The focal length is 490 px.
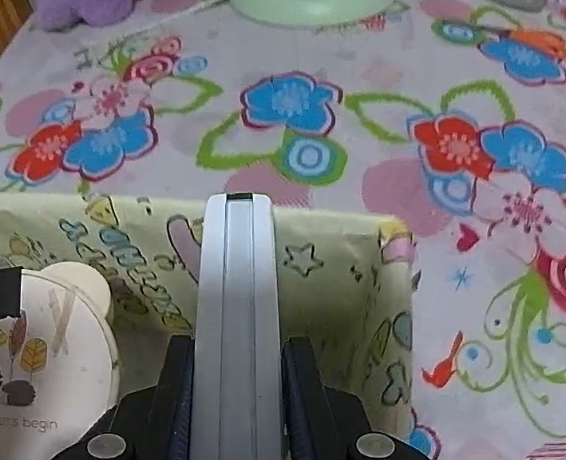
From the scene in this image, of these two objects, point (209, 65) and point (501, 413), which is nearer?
point (501, 413)

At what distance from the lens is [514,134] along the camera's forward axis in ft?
1.043

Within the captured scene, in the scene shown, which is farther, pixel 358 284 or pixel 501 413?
pixel 501 413

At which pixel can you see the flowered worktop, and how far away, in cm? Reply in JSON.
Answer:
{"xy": [521, 176], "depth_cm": 29.4}

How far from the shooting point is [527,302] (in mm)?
236

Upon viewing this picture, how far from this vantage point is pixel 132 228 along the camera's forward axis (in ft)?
0.566

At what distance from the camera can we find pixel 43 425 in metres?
0.114

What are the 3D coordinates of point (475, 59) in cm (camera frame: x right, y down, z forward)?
(16.7, -14.4, 38.2)

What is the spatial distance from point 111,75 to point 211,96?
10.9 centimetres

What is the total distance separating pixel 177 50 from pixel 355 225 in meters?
0.330

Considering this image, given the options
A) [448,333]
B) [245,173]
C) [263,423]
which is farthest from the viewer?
[245,173]

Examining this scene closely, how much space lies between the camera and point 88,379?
12.4 centimetres

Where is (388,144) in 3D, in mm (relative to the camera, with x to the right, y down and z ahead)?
(70, -56, 316)

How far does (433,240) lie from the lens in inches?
10.45

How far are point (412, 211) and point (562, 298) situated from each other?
0.101 m

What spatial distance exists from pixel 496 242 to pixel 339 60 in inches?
8.13

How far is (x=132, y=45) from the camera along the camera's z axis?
43.7 cm

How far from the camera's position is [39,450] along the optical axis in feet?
0.358
